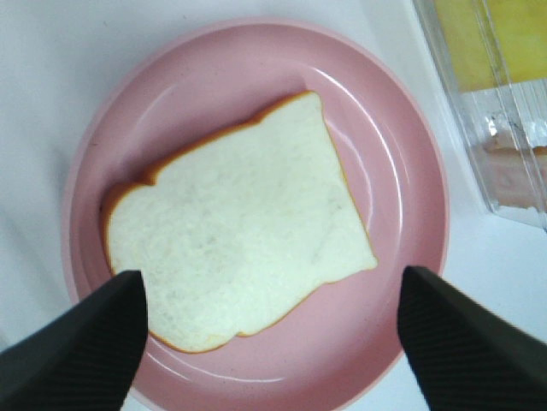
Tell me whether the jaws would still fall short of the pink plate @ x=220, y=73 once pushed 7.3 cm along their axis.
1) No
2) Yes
2
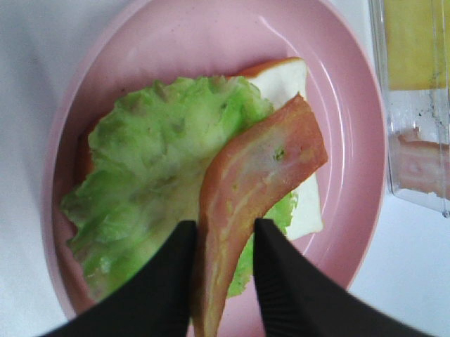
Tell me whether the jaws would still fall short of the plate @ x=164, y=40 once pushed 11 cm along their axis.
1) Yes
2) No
2
